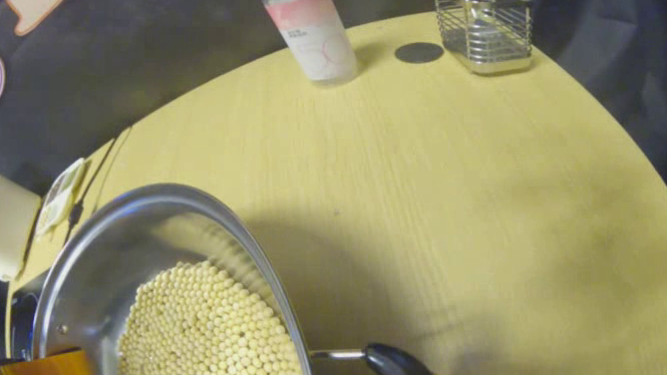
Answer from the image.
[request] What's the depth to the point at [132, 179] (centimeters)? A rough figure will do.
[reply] That's 39 cm.
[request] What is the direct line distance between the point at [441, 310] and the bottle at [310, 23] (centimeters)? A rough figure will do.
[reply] Around 30 cm, point to point.
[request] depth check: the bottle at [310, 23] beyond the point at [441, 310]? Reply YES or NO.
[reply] YES
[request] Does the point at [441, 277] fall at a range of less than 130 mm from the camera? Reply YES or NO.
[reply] NO
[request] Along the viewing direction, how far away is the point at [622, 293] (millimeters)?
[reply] Roughly 133 mm from the viewpoint.
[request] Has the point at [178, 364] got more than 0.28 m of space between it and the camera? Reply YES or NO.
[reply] NO
